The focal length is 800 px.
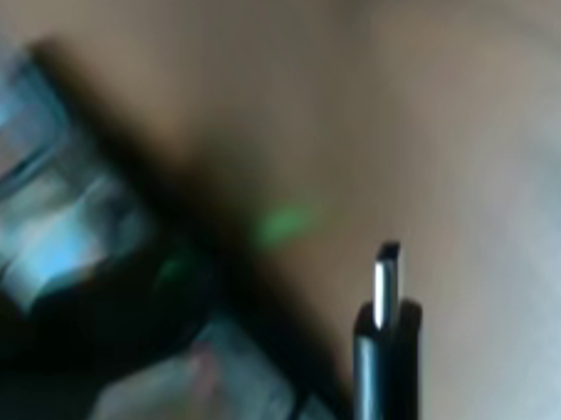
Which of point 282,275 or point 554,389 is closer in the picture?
point 554,389

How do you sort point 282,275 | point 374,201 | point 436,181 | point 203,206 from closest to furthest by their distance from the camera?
point 436,181 < point 374,201 < point 282,275 < point 203,206

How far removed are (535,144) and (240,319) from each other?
7.54 inches

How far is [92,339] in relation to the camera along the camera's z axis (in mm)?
385

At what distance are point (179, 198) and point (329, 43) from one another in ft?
0.532

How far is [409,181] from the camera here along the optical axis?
0.305 metres

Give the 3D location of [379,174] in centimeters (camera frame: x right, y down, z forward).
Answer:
(4.0, -1.4, 31.7)

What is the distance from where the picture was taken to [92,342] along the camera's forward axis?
385 millimetres

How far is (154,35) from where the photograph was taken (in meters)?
0.423

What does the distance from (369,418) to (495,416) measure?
0.774 feet

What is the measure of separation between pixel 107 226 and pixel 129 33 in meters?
0.109

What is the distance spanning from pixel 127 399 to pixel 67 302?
0.183 feet

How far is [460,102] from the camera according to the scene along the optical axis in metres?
0.273

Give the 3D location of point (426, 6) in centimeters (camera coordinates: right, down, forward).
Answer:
(5.0, -7.0, 27.3)

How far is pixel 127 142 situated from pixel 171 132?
4.9 centimetres

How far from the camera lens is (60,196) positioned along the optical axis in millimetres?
509

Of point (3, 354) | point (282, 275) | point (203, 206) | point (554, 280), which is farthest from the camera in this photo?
point (203, 206)

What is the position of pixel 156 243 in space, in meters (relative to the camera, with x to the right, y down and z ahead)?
(-0.063, 0.018, 0.428)

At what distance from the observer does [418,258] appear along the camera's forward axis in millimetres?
312

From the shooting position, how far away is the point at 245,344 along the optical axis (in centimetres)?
39.4

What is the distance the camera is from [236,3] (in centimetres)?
35.9

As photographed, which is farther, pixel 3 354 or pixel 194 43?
pixel 194 43
